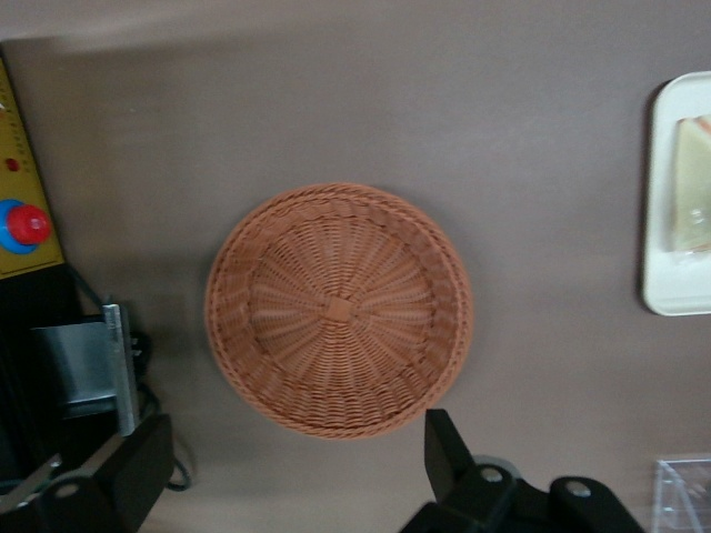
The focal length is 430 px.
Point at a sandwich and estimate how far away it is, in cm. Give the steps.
Location: (691, 183)
Edges: (691, 119), (691, 252)
Apparent size = 252 - 119 = 133 px
Actual size ~ 14.7 cm
Distance = focal length * actual size / apparent size = 430 * 14.7 / 133 = 47.5 cm
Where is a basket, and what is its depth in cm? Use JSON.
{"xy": [339, 305], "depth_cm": 51.7}
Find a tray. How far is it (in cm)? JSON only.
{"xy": [668, 291], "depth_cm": 50.4}
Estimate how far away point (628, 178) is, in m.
0.48
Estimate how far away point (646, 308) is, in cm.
51.1
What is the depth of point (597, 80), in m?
0.46
